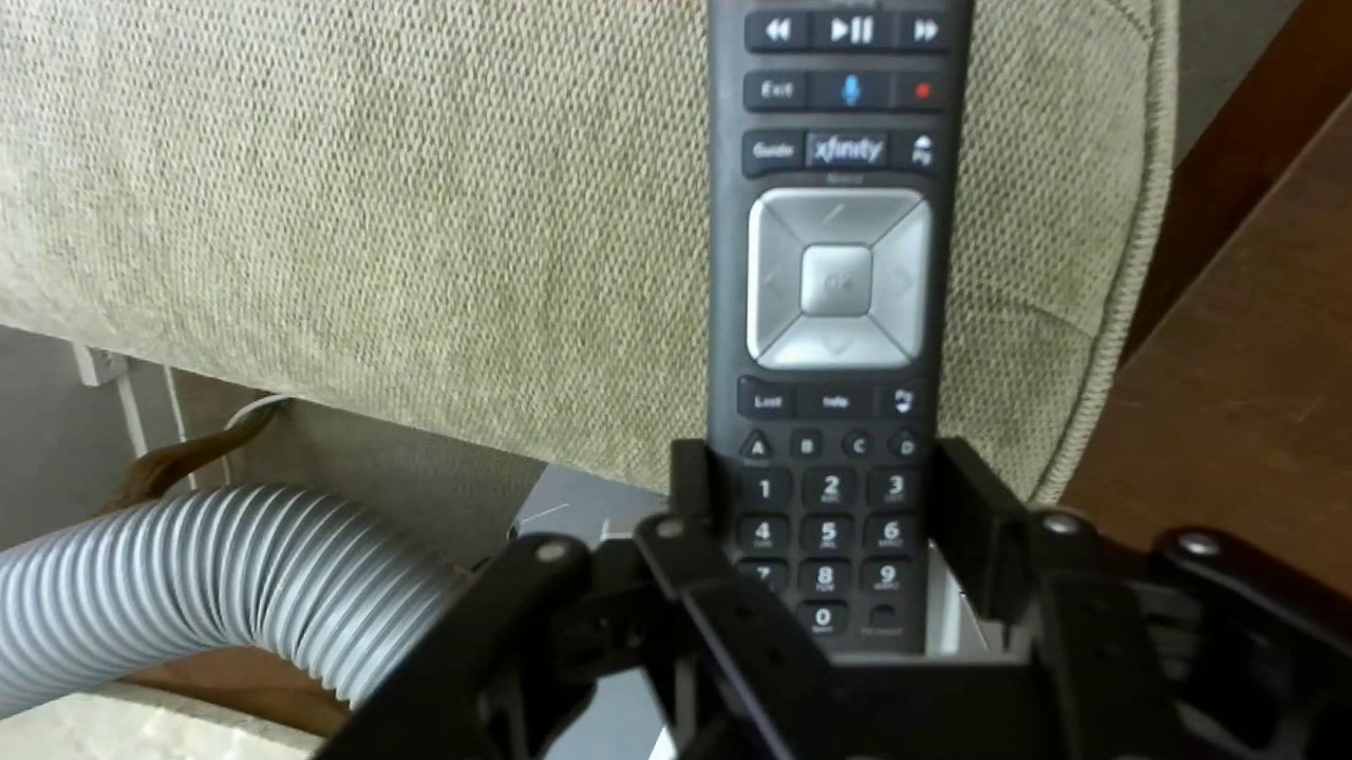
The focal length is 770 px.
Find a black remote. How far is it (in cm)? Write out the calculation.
Pixel: (834, 284)
Opposite edges: (710, 330), (941, 331)
Span in pixels = sqrt((941 - 710)**2 + (331 - 330)**2) = 231 px
Real span ~ 4.6 cm
Depth = focal length * real span / span in pixels = 770 * 4.6 / 231 = 15.3 cm
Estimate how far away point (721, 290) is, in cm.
15.6
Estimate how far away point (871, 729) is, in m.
0.076
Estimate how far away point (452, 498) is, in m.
1.238
